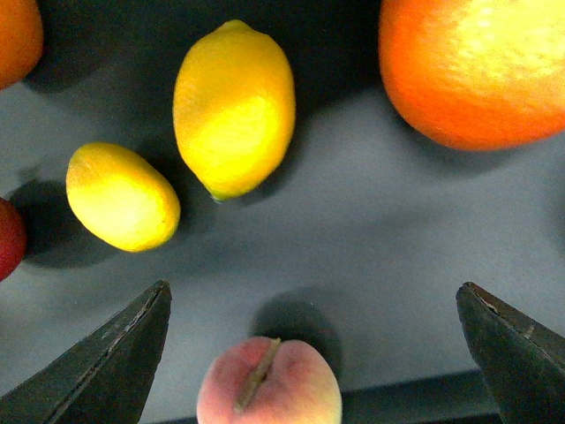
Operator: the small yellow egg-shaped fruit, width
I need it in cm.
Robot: 5.3
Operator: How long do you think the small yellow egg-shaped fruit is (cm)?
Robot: 7.8
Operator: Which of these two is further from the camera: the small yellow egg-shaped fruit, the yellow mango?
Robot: small yellow egg-shaped fruit
